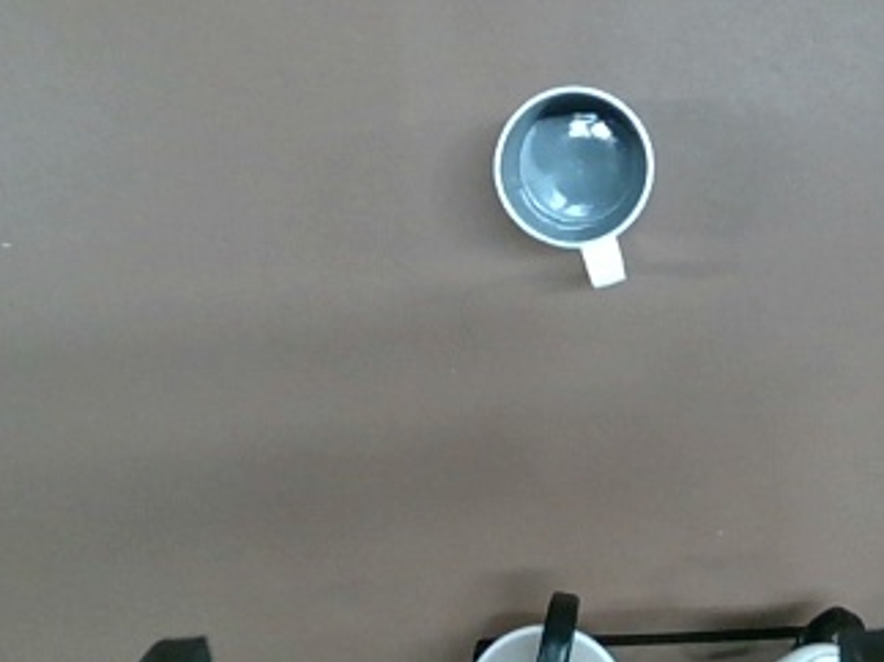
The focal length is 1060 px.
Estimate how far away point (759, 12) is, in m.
0.625
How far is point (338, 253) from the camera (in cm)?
65.0
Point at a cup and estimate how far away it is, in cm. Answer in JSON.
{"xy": [576, 151], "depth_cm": 63.4}
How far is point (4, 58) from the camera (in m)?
0.642
